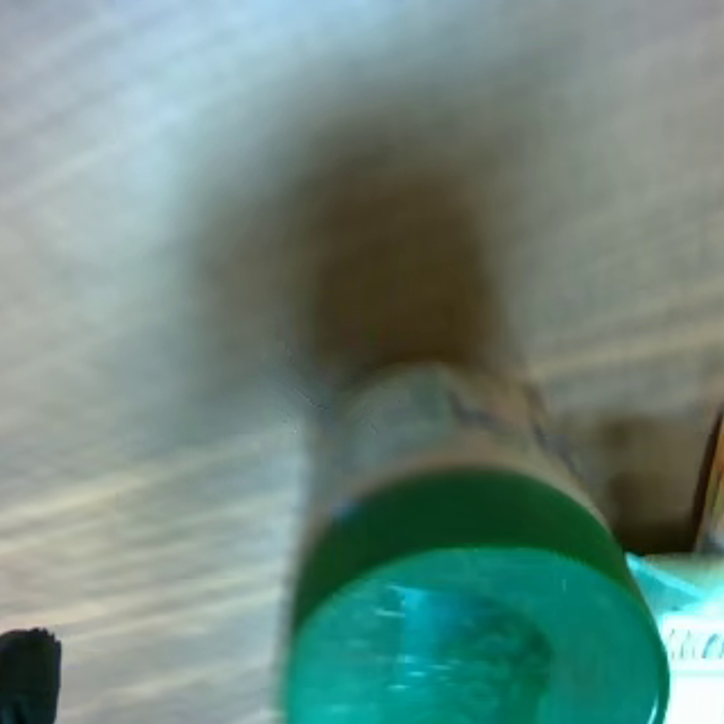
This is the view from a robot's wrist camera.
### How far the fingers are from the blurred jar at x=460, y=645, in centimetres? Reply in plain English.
Measured from the fingertips, the blurred jar at x=460, y=645 is 1.2 centimetres away.

